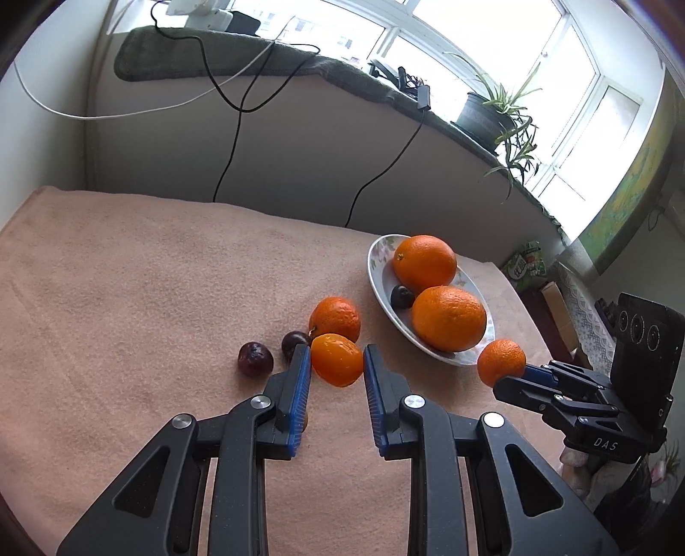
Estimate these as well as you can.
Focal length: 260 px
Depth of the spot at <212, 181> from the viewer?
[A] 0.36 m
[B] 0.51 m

A

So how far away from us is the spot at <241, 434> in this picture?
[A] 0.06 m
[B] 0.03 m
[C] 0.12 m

A

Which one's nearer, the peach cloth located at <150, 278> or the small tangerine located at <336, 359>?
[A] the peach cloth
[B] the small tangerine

B

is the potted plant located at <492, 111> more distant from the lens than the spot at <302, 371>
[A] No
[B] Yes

B

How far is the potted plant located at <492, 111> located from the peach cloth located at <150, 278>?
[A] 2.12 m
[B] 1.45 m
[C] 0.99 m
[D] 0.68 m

D

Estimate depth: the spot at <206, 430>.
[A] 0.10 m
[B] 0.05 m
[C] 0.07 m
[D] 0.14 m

C

